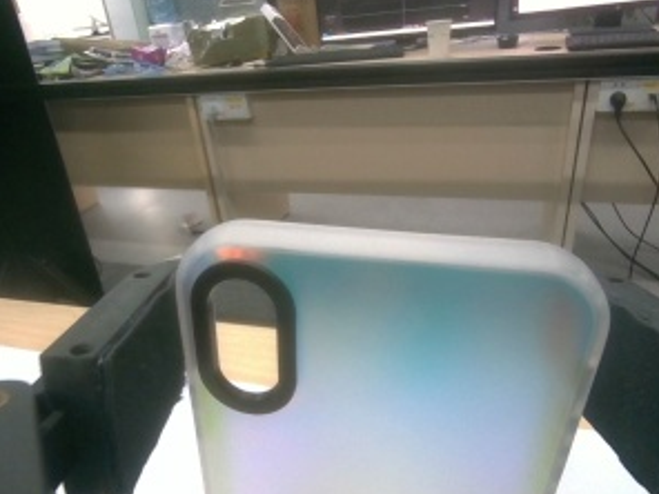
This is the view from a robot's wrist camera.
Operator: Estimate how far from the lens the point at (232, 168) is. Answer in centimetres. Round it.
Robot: 174 centimetres
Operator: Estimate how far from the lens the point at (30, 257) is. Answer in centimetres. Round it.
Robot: 142 centimetres
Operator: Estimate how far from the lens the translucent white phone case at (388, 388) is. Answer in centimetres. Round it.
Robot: 8 centimetres
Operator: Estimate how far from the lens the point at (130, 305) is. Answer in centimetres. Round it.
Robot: 8 centimetres
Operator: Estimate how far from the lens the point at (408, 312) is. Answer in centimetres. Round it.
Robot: 8 centimetres
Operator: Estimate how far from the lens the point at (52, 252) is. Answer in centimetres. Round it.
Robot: 141 centimetres
